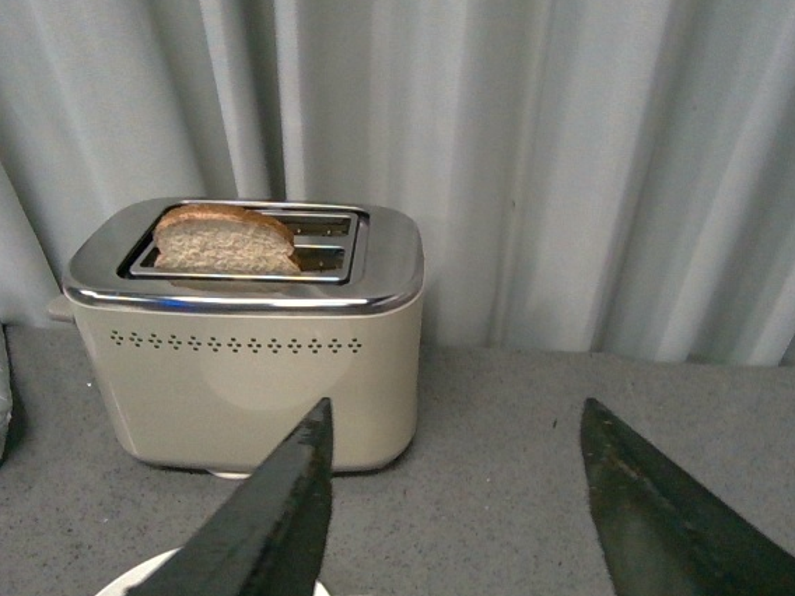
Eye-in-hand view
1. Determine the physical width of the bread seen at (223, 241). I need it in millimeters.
roughly 45 millimeters
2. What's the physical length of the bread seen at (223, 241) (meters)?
roughly 0.090 meters
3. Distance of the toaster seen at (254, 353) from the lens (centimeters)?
roughly 37.6 centimeters
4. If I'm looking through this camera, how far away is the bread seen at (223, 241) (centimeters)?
roughly 36.9 centimeters
